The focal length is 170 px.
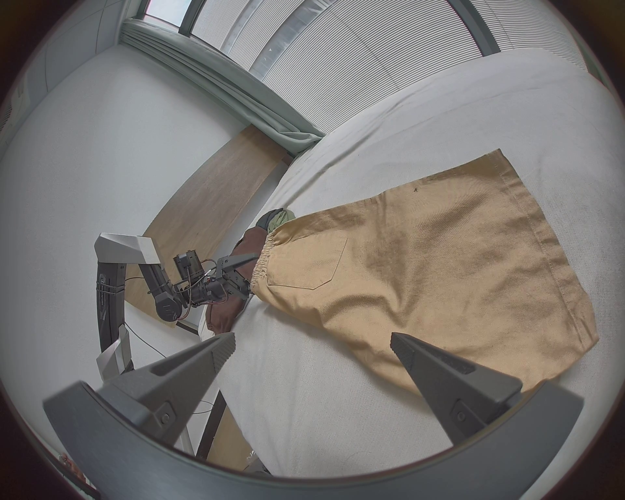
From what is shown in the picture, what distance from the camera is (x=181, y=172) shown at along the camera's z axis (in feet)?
2.71

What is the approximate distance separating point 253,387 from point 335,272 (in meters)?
0.26

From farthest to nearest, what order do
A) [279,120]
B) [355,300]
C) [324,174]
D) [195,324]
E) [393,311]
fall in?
1. [279,120]
2. [195,324]
3. [324,174]
4. [355,300]
5. [393,311]

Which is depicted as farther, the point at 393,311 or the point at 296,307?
the point at 296,307

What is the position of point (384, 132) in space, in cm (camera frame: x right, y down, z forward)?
(22.7, -36.6, 43.4)

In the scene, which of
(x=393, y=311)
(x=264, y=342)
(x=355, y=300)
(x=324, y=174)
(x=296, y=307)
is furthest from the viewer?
(x=324, y=174)

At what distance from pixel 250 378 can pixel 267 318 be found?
0.13 m

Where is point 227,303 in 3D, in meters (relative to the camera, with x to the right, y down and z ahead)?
(-0.253, 0.158, 0.461)

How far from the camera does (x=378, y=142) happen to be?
42.2 centimetres

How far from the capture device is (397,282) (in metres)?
0.17

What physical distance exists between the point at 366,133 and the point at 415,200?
19.59 inches

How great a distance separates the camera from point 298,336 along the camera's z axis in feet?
0.83

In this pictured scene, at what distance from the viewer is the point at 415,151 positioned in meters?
0.28

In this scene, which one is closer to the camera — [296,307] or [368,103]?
[296,307]

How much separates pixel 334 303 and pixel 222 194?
1.05 m

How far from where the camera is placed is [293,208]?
23.44 inches

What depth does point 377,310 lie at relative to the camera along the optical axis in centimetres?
16.7

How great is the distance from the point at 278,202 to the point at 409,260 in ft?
2.31

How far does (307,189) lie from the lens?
0.61m

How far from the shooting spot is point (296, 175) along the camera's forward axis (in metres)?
0.88

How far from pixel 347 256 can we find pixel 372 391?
0.588 ft

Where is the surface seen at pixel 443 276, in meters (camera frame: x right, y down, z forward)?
(0.132, 0.026, 0.141)

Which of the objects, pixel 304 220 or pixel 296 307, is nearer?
pixel 296 307
